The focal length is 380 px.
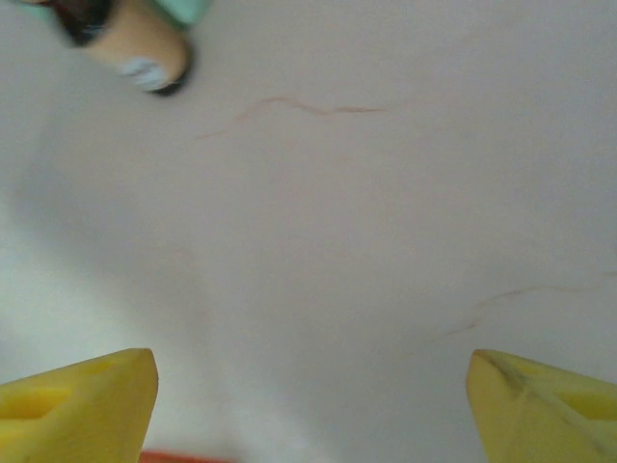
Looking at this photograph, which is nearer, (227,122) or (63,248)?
(227,122)

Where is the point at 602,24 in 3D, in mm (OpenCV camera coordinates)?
(119, -84, 152)

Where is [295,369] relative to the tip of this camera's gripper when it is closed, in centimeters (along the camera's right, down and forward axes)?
(-0.7, 3.6, 9.5)

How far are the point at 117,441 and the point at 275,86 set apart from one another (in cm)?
19.0

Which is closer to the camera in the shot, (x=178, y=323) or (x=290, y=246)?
(x=290, y=246)

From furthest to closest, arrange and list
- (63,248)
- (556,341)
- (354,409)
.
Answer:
(63,248) → (354,409) → (556,341)

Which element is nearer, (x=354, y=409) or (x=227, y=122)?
(x=354, y=409)

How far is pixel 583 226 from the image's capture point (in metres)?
0.146

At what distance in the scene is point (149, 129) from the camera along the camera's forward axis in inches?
10.13

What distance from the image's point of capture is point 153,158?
0.252m

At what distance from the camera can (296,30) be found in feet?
0.708

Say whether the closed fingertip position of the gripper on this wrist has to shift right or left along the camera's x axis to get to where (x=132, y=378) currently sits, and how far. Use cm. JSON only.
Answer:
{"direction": "left", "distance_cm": 4.0}

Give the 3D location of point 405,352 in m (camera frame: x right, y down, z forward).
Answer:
(0.044, 0.054, 0.168)

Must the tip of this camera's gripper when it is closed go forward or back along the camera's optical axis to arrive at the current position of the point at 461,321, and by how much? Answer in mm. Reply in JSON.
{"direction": "forward", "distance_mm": 66}

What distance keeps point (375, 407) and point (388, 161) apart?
114mm

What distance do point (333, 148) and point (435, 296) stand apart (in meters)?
0.089

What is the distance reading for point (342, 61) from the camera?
200 mm

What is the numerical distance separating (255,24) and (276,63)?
0.033 metres

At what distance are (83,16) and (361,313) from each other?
0.200 meters

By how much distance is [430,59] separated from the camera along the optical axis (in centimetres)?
18.0

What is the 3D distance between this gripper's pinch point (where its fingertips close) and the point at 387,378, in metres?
0.089

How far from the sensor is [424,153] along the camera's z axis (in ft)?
0.576

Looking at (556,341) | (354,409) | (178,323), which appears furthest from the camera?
(178,323)

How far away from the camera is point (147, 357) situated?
0.298 feet

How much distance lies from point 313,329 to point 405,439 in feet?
0.205

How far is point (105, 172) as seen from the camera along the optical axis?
272mm

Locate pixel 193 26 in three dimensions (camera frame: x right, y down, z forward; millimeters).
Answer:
(-76, -137, 251)
